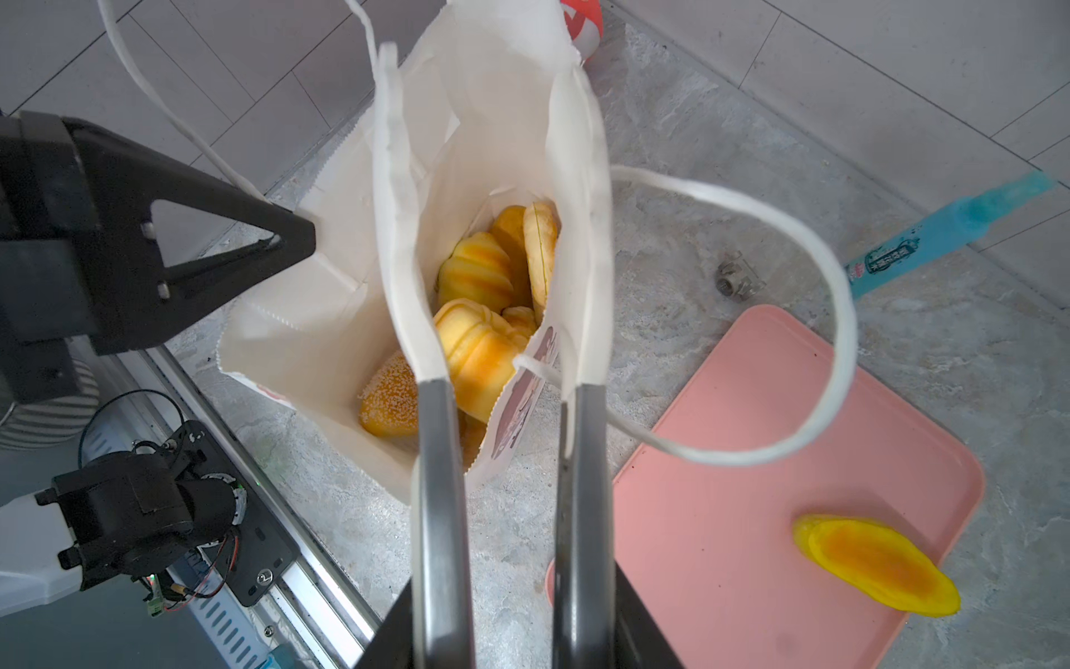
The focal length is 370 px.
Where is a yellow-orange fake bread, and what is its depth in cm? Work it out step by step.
Location: (473, 272)
Opposite edges: (439, 272), (510, 272)
Span in pixels = 510 - 439 = 71 px
Actual span ≈ 5.9 cm
Distance from the camera = focal length · actual span / span in pixels = 370 · 5.9 / 71 = 30.7 cm
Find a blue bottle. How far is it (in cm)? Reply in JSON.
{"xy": [953, 226], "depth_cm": 29.6}
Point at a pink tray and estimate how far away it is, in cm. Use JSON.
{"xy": [744, 605], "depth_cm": 36.2}
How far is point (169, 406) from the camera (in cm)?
44.7
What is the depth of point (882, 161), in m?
0.439
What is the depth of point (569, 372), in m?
0.082
